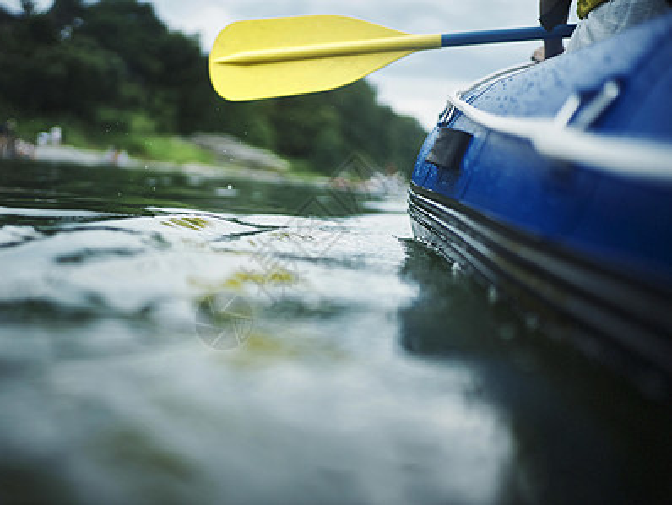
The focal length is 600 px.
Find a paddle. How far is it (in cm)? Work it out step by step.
Pixel: (325, 53)
Endpoints: (210, 63), (571, 26)
Span in the image = √((571 - 210)² + (63 - 26)²) = 363 px
True span ≈ 96.9 cm
Depth = focal length · true span / span in the image = 600 · 96.9 / 363 = 160.2 cm
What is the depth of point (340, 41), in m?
1.573
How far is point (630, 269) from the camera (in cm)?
69.5
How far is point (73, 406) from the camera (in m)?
0.598
